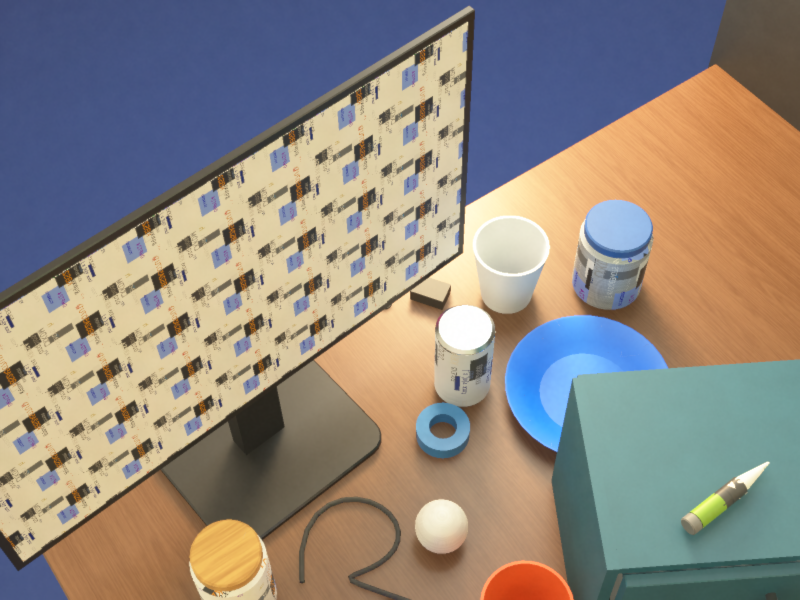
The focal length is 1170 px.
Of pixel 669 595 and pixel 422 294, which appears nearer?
pixel 669 595

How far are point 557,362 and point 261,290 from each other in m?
0.437

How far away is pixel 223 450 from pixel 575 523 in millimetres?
411

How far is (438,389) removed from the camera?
1356 mm

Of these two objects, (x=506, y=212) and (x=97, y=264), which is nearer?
(x=97, y=264)

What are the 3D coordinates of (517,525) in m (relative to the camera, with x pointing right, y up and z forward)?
(0.128, -0.247, 1.275)

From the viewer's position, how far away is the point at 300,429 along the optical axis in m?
1.336

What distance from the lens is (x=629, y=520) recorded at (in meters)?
1.038

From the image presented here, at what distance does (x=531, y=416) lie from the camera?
4.384 ft

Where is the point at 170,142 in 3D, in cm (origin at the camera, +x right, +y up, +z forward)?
(-54.6, 37.5, 277.4)

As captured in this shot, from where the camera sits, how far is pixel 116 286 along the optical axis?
95.0cm

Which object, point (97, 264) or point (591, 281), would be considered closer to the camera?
point (97, 264)

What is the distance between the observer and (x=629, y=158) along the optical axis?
62.10 inches

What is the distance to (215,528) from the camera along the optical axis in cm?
114.7

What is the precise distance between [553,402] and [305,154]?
499 mm

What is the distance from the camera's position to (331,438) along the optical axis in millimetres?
1329

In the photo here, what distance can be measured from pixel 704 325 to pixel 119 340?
2.436ft

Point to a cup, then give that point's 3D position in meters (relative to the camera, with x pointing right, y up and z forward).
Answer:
(509,256), at (0.136, 0.054, 1.445)
